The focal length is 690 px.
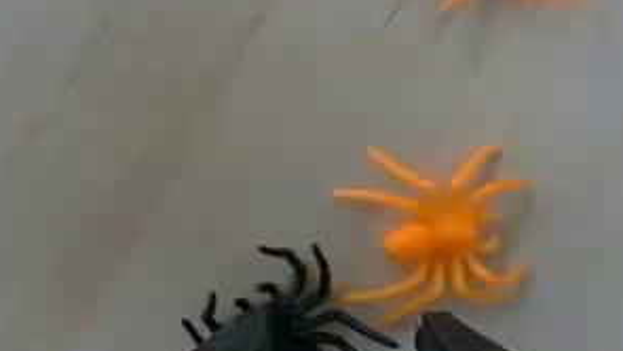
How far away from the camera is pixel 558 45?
10.3 centimetres

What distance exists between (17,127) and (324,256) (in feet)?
0.15

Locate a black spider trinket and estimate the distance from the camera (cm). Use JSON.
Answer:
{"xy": [300, 333], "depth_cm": 10.4}

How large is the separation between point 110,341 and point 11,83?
0.04 m

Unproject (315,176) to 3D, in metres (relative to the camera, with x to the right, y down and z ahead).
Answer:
(0.000, 0.000, 0.100)

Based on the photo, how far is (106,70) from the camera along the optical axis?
9.2cm

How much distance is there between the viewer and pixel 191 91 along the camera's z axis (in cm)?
9.5

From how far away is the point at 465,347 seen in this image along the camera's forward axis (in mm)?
89

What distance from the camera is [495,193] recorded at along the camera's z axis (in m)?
0.11

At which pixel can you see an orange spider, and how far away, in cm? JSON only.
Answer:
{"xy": [438, 233], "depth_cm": 10.4}

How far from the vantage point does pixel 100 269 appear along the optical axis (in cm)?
9.7

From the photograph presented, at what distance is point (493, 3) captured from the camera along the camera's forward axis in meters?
0.10

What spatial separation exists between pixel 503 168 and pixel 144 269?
56 millimetres

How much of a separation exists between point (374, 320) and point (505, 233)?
24 millimetres

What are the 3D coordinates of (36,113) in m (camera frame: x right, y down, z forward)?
(-0.037, -0.008, 0.092)

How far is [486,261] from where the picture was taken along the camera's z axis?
0.352 ft
